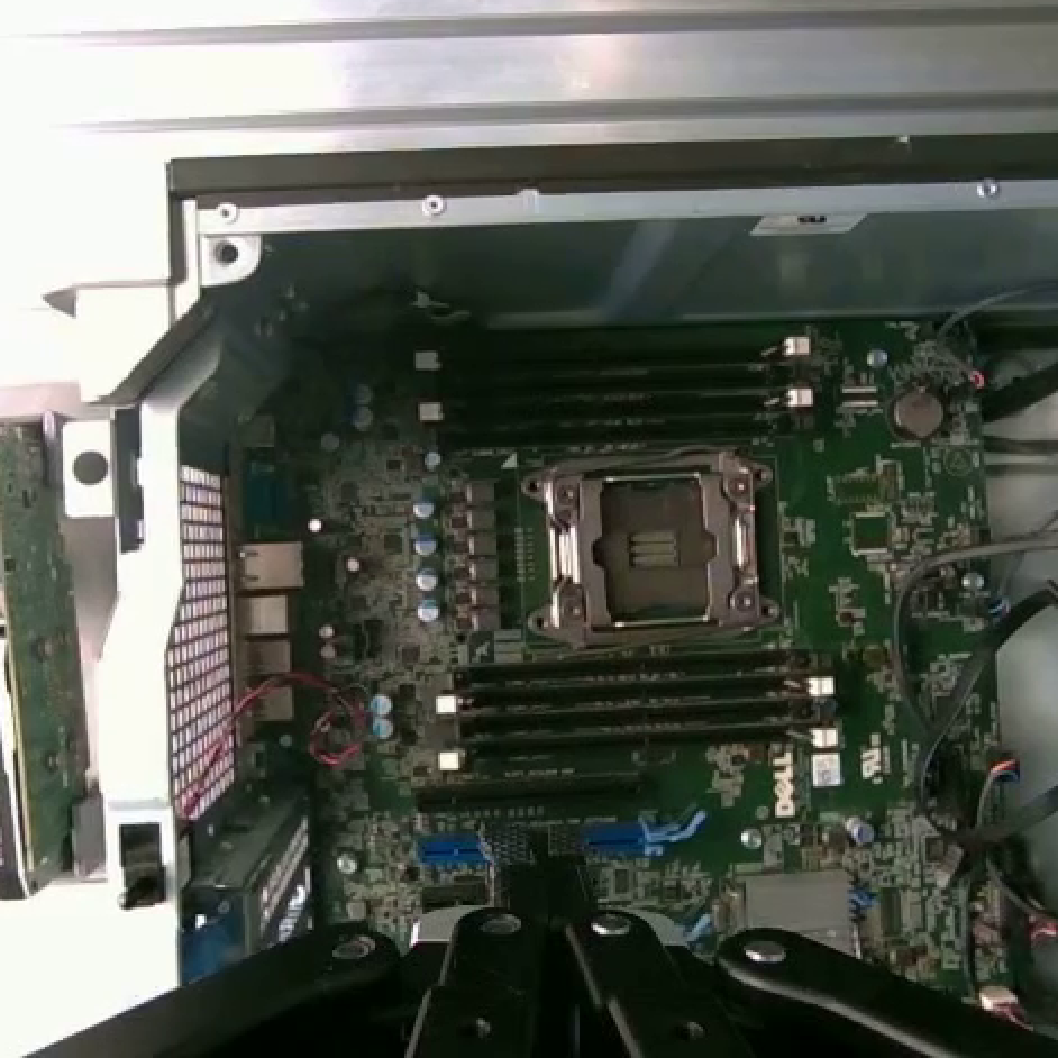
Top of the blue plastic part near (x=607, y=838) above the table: 0.021 m
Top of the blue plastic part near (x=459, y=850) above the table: 0.020 m
